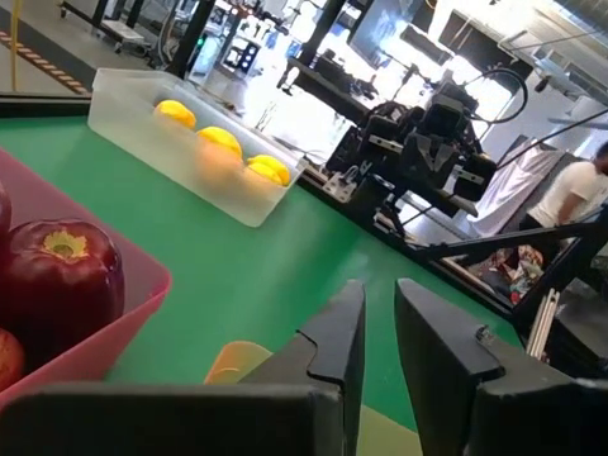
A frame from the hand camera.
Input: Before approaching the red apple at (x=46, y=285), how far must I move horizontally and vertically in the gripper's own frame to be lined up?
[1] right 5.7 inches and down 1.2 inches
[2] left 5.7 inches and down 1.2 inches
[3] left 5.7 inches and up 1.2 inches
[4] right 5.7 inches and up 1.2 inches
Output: [2] left 5.7 inches and down 1.2 inches
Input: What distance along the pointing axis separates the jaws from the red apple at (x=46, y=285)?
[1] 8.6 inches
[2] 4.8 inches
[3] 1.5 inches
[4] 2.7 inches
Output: [4] 2.7 inches
